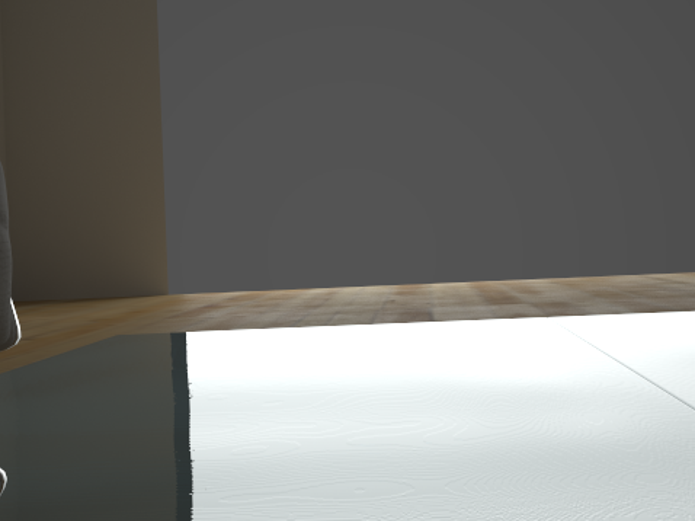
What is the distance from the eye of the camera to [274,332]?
10.4 ft

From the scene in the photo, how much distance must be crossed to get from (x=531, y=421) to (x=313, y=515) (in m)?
0.52

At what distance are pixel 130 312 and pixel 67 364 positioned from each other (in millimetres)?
1994

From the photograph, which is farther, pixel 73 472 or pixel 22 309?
pixel 22 309

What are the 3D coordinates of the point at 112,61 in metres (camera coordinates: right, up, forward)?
(-1.10, 0.93, 5.98)

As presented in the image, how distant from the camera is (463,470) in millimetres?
1218

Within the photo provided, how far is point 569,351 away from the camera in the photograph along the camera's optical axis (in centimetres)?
235

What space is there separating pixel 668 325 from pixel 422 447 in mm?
1618

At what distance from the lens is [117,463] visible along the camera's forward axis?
4.42 ft

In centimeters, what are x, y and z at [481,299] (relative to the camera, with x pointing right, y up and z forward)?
(45, -13, 435)

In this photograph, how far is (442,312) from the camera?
371cm

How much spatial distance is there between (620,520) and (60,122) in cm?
531

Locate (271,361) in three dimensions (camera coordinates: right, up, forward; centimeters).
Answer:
(-14, -19, 241)

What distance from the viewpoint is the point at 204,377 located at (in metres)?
2.17

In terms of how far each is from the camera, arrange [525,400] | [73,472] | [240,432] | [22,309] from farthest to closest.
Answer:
[22,309] > [525,400] > [240,432] > [73,472]

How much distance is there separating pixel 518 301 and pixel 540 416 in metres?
2.54

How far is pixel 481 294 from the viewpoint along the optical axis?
15.3 ft

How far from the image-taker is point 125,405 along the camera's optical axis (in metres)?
1.84

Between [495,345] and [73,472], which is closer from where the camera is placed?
[73,472]

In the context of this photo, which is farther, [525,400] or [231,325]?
[231,325]

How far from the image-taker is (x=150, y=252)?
599 cm

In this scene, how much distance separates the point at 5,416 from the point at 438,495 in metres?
0.86

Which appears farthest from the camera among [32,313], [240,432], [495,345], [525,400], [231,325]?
[32,313]
